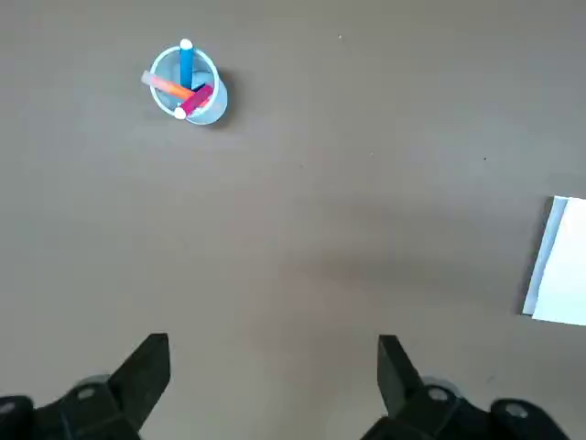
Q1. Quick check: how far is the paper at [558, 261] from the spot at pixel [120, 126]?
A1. approximately 77.0 cm

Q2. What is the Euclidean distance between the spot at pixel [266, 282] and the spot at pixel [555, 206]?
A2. approximately 50.3 cm

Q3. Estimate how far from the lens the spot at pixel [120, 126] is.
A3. approximately 56.7 cm

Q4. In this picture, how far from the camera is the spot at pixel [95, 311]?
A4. approximately 62.1 cm

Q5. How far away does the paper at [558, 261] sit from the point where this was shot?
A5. approximately 60.7 cm

